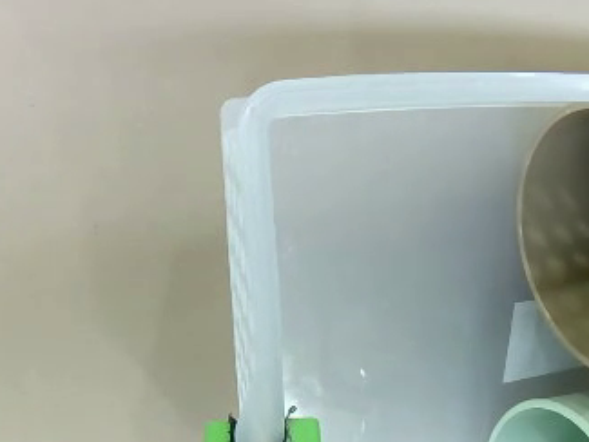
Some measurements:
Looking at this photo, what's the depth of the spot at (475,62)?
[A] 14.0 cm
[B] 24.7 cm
B
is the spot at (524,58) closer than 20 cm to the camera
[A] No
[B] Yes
A
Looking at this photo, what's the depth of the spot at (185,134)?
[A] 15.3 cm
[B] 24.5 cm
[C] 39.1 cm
B
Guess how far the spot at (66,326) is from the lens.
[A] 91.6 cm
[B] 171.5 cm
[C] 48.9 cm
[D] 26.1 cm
D
